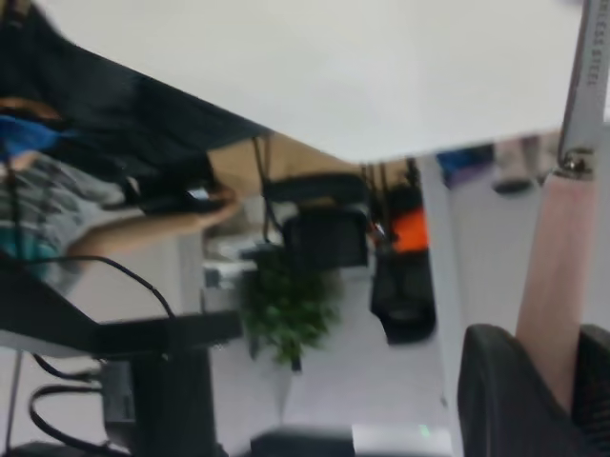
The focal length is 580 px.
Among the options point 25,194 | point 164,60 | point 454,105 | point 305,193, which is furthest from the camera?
point 305,193

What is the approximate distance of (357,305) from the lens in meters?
3.170

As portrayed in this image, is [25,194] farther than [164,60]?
Yes

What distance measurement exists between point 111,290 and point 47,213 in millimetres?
443

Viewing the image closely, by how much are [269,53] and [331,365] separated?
3002 millimetres

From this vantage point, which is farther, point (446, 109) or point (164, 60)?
point (446, 109)

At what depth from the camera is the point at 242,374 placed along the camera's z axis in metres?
3.072

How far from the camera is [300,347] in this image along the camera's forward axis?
10.614 ft

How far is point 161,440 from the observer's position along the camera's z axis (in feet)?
1.399

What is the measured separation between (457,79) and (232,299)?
2.851 m

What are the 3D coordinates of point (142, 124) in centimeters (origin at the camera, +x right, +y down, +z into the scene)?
(-29.4, -19.4, 102.1)

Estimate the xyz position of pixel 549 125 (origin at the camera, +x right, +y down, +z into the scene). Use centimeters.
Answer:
(20.5, -9.5, 50.7)

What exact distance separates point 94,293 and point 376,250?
48.24 inches

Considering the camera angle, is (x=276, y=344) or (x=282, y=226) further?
(x=276, y=344)

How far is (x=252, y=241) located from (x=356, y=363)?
87.0 cm

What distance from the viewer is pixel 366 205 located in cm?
232.6

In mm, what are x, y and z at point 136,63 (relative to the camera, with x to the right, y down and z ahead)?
(-93, -92, 314)

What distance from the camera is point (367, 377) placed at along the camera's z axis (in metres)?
3.100

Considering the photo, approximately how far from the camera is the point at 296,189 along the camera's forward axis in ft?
7.247

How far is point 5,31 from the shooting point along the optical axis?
71.5 centimetres

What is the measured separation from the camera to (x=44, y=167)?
3.227 feet

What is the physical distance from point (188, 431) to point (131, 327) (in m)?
0.088

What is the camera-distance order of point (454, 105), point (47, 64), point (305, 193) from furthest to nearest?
point (305, 193)
point (47, 64)
point (454, 105)
